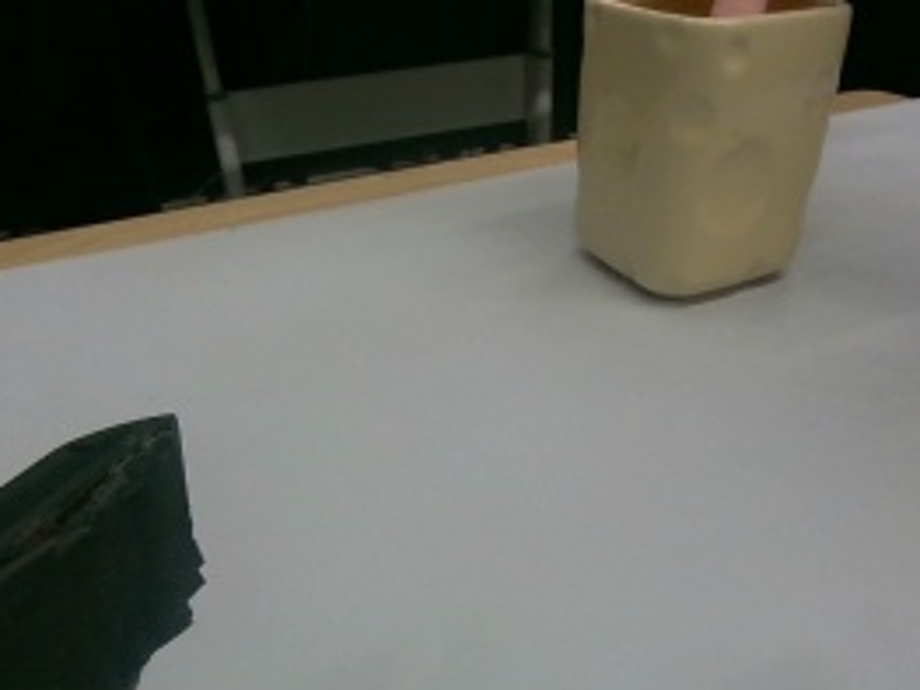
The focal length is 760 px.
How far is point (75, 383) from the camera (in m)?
0.29
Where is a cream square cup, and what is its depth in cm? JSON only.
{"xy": [708, 89], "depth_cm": 27.2}
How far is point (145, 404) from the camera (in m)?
0.28
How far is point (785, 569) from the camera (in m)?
0.21
